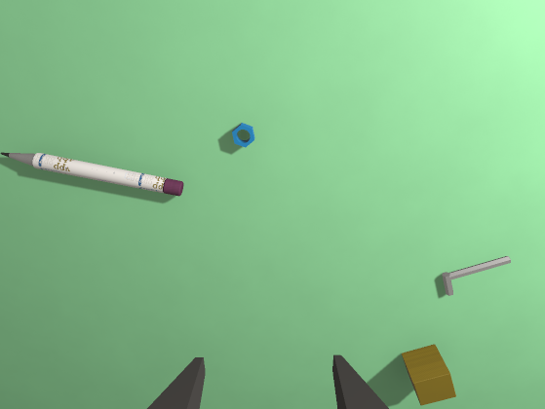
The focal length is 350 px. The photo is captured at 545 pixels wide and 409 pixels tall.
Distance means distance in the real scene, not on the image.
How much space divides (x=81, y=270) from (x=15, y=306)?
0.088m

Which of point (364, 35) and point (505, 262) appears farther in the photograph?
point (505, 262)

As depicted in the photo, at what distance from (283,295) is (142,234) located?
0.485ft

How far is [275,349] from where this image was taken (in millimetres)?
385

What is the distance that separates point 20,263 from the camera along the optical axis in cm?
33.8

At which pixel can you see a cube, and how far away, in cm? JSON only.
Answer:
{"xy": [429, 375], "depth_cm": 35.4}

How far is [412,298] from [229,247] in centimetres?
19.3

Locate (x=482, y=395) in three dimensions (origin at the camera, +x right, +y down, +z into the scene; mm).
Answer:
(252, 230, 417)

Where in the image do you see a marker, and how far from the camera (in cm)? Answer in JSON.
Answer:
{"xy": [99, 172], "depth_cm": 28.5}

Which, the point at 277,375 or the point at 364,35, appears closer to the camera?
the point at 364,35

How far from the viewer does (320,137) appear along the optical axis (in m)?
0.283

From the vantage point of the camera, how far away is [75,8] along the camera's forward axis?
0.245 m

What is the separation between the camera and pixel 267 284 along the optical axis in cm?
34.8

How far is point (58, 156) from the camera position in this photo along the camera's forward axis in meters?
0.292

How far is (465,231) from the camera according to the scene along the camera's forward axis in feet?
1.050

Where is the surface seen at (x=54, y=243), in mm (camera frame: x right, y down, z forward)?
(-202, 37, 328)

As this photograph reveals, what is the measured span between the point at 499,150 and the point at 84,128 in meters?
0.340

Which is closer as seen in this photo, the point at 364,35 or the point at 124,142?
the point at 364,35

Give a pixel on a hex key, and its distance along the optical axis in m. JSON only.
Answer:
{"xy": [471, 271], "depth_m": 0.331}

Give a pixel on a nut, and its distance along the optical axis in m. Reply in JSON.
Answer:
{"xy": [238, 139], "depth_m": 0.279}

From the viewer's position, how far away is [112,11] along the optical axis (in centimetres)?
24.6
